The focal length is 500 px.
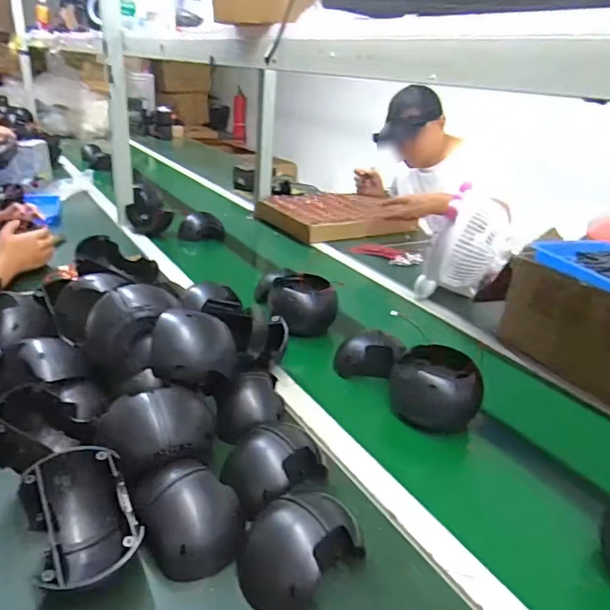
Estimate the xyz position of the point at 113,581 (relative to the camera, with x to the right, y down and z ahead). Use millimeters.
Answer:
(-175, 253, 454)

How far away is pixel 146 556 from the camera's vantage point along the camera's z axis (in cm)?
47.0

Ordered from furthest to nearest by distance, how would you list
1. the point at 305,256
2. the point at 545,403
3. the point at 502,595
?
the point at 305,256 → the point at 545,403 → the point at 502,595

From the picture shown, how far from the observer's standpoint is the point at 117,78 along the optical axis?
123.0 cm

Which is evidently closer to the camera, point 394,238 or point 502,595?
point 502,595

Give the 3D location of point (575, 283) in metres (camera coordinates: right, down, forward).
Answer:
(0.451, -0.036, 0.826)

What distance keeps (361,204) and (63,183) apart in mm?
1022

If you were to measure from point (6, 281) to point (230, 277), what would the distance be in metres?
0.597

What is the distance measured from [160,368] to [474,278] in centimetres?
74.5

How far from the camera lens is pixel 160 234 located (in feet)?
4.598

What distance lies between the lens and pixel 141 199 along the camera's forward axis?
5.374ft

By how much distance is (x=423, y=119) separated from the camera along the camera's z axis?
158.9cm

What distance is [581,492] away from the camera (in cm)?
62.5

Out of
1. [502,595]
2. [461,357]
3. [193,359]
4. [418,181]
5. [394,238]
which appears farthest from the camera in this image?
[418,181]

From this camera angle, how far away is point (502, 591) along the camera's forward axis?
1.571 ft

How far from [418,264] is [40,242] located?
0.889 m

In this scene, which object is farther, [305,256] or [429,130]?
[429,130]

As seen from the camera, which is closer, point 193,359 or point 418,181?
point 193,359

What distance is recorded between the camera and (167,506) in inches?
19.54

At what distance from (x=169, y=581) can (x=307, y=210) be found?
119.8 centimetres

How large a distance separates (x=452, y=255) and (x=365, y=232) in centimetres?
40.9

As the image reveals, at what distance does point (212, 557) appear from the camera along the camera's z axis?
18.96 inches

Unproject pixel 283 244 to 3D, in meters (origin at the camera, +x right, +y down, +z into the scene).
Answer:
(-0.061, -0.171, 1.412)
